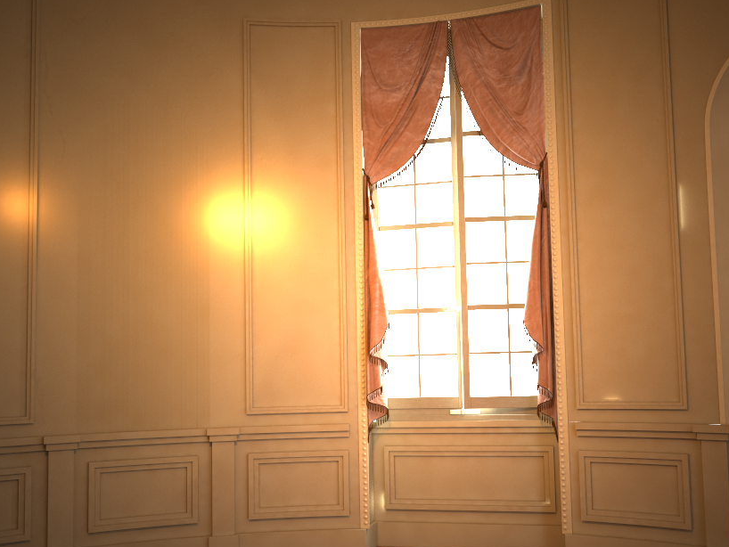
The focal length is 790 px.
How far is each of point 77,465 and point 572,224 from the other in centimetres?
355

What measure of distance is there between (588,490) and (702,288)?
1454mm

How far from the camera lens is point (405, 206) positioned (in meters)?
5.83

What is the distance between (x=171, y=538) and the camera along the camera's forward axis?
523 cm

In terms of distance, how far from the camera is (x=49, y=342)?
509 centimetres

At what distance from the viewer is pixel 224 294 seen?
18.1 feet

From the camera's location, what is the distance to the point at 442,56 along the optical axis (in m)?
5.67

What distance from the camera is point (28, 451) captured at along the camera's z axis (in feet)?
16.2

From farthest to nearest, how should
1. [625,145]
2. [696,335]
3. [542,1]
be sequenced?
[542,1] > [625,145] > [696,335]

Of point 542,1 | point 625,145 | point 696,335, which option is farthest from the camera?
point 542,1

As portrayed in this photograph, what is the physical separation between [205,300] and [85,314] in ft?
2.53

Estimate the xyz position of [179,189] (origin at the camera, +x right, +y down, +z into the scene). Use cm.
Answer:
(-127, -58, 554)

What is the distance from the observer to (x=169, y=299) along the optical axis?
543cm

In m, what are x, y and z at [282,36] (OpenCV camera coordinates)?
(-0.58, -1.70, 5.81)

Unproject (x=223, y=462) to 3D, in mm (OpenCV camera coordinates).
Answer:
(-951, 1277, 5322)

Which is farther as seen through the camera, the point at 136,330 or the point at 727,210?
the point at 136,330

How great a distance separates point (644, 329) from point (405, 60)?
8.30 ft

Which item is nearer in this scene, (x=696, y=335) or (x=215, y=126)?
(x=696, y=335)

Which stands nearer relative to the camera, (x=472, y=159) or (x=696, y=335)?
(x=696, y=335)

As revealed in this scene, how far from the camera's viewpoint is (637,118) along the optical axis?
4995 millimetres

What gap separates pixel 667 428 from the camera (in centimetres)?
465

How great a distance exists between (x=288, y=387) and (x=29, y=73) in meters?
2.64

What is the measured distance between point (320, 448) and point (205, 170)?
6.86ft
